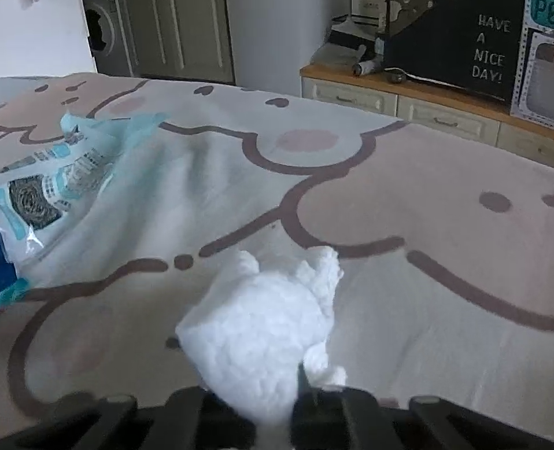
(1) What is the true 3D distance from the spot at <40, 181> to the wrapper @ <35, 203>?
Solution: Roughly 16 millimeters.
(2) Work out which of the wrapper @ <35, 203> and the spot at <302, 125> is closer to the camera.
Solution: The wrapper @ <35, 203>.
(3) The spot at <40, 181> vs the spot at <479, 66>: is the first one farther from the camera? Return a boolean.
Solution: False
(4) Measure the straight-line distance from the spot at <461, 44> to the spot at <479, 66>.
Solution: Roughly 115 millimeters.
(5) Which of the spot at <507, 397> or the spot at <442, 62> is the shorter distance from the camera?
Solution: The spot at <507, 397>.
(6) In three-dimensional space, how far apart are the spot at <507, 397> and the spot at <302, 125>?
Solution: Roughly 293 millimeters.
